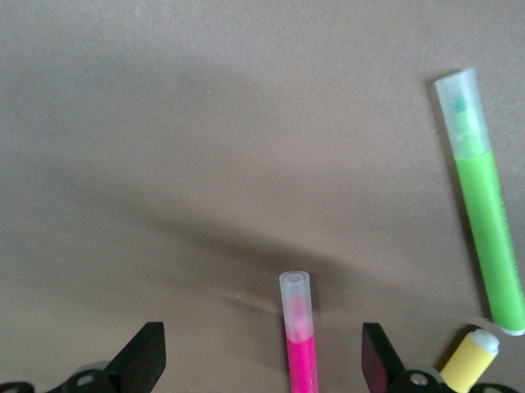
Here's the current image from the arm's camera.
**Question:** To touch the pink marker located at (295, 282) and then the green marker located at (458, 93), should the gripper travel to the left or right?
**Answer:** right

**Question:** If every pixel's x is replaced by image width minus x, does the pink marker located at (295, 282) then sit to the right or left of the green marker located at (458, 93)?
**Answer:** right

